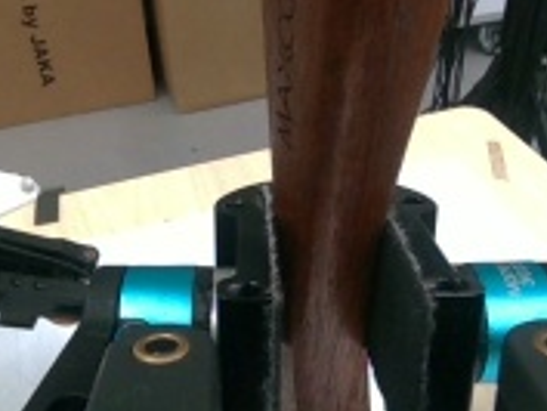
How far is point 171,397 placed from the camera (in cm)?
6.1

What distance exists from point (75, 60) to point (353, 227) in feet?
6.21

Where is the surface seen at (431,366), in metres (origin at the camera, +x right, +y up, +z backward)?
(0.019, -0.019, -0.081)

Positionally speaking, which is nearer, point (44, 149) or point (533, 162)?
point (533, 162)

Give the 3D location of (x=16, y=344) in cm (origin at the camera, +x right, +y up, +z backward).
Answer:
(-17.4, -9.4, -44.6)

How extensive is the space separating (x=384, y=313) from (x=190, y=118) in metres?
1.85

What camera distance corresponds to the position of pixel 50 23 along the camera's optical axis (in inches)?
69.99

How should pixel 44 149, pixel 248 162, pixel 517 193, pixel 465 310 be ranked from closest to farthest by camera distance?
pixel 465 310 < pixel 517 193 < pixel 248 162 < pixel 44 149

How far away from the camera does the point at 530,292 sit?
8.5 centimetres

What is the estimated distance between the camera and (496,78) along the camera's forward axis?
1.45m

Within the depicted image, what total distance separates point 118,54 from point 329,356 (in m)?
1.89

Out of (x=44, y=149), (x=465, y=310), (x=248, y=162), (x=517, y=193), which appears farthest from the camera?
(x=44, y=149)

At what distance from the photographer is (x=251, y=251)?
88mm

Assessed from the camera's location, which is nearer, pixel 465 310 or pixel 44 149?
pixel 465 310

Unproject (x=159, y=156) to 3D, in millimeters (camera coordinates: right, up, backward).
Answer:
(-304, 130, -1773)

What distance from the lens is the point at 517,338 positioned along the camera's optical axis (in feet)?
0.24

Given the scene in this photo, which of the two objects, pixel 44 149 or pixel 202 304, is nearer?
pixel 202 304

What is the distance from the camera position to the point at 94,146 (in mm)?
1813

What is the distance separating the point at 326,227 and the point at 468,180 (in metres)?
0.52

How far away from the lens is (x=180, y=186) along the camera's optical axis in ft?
1.99

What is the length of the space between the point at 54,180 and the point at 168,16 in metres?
0.53

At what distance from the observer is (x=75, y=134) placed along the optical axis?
186.0 centimetres
